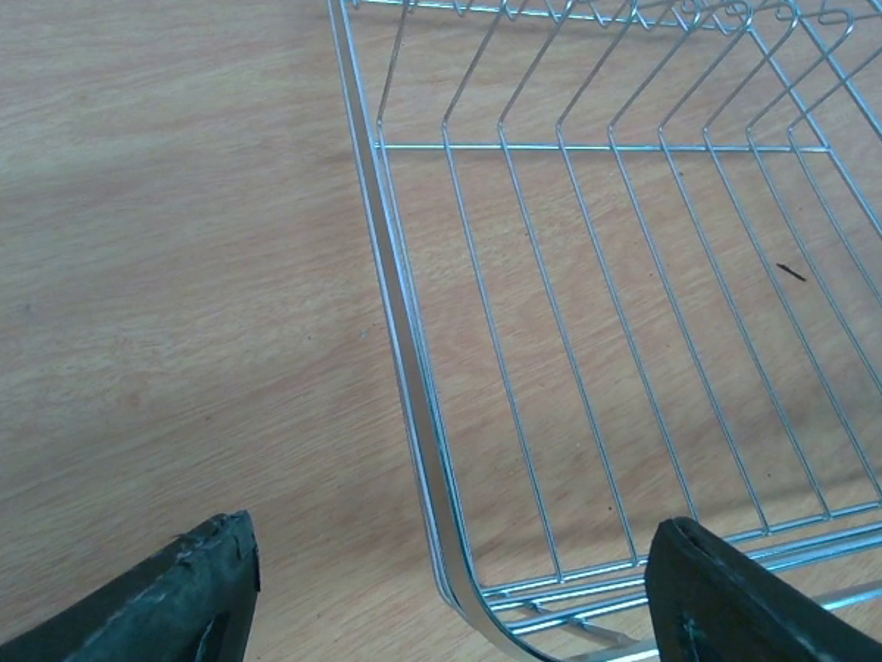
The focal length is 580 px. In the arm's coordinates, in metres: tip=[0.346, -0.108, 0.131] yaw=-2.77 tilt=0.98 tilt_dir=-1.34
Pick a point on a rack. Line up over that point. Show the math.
Rack: at (600, 290)
Where the gripper would land: (377, 610)
Error right in the image ≈ 0.100 m
Error up in the image ≈ 0.148 m
Image right, in the arm's axes = (cos(yaw), sin(yaw)) = (cos(-2.77), sin(-2.77)) = (-0.932, -0.363)
Image up, in the arm's axes = (-sin(yaw), cos(yaw)) = (0.363, -0.932)
Move = error right × image right + error up × image up = 0.100 × (-0.932, -0.363) + 0.148 × (0.363, -0.932) = (-0.039, -0.174) m
New position = tip + move = (0.346, -0.108) + (-0.039, -0.174) = (0.307, -0.282) m
Distance to move = √((-0.039)² + (-0.174)²) = 0.178 m
Lined up to begin with (within 0.02 m)? 0.178 ≥ 0.02, so no
